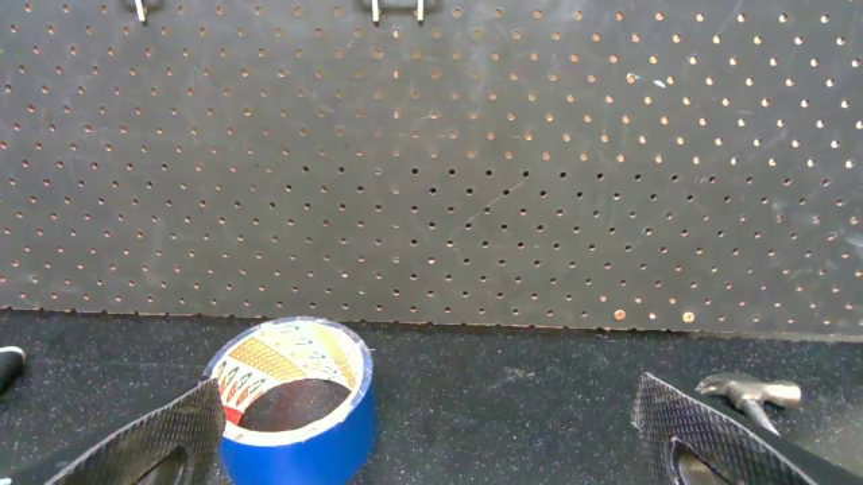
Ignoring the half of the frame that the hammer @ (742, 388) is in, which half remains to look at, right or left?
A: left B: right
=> A: left
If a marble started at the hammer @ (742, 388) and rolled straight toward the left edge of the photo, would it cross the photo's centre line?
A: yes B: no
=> A: yes
